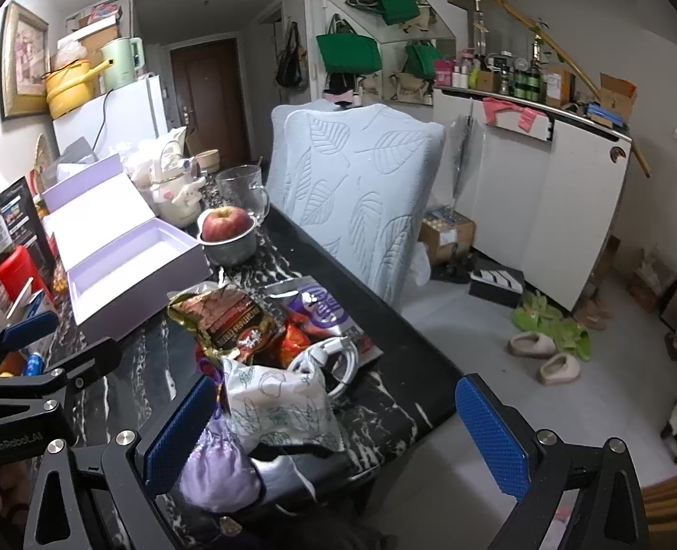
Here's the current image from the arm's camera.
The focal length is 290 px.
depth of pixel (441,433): 852 mm
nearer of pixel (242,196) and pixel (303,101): Pixel (242,196)
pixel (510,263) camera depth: 1433 mm
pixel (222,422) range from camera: 201 mm
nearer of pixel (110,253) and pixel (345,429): Pixel (345,429)
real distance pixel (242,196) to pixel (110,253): 290 mm
